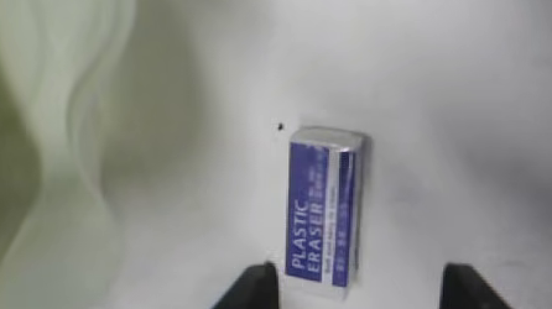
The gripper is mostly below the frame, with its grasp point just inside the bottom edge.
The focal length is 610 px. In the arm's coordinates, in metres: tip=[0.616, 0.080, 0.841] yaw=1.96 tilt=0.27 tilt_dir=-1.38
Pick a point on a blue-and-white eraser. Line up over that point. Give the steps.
Blue-and-white eraser: pixel (324, 174)
Where the gripper would land: (413, 180)
Gap right in the picture ≈ -0.025 m
Gap up in the picture ≈ 0.002 m
Picture right, in the arm's axes = (cos(yaw), sin(yaw)) = (cos(1.96), sin(1.96)) = (-0.379, 0.925)
Picture up, in the arm's axes = (-sin(yaw), cos(yaw)) = (-0.925, -0.379)
Move = gap right × picture right + gap up × picture up = -0.025 × (-0.379, 0.925) + 0.002 × (-0.925, -0.379) = (0.008, -0.024) m
Target = tip + move = (0.616, 0.080) + (0.008, -0.024) = (0.624, 0.056) m
Distance to move = √(0.008² + (-0.024)²) = 0.025 m
Already lined up (within 0.02 m)? 0.025 ≥ 0.02, so no
